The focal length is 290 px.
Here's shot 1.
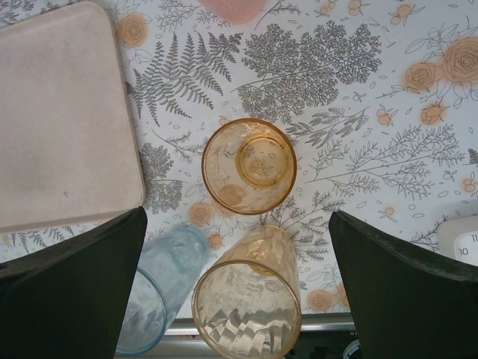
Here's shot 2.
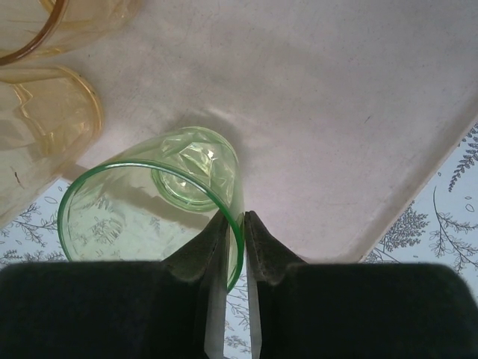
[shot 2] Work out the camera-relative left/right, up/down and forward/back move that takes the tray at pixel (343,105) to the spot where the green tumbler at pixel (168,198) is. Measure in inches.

4.6 inches left, 2.4 inches down and 1.0 inches forward

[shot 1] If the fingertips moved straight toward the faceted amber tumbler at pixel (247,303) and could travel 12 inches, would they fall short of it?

no

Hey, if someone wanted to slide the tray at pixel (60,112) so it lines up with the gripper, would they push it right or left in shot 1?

right

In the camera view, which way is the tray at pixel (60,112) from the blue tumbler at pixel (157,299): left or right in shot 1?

left

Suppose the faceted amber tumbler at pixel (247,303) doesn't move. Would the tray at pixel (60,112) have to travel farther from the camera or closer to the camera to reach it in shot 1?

closer

